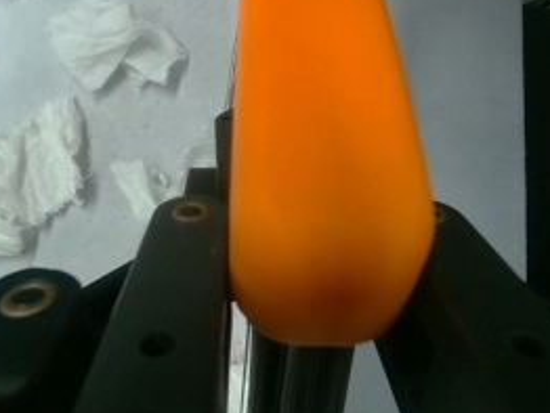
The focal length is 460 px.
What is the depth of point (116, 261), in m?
0.191
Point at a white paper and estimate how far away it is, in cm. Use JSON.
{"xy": [36, 181], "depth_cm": 19.6}
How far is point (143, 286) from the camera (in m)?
0.065
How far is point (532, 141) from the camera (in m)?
0.277
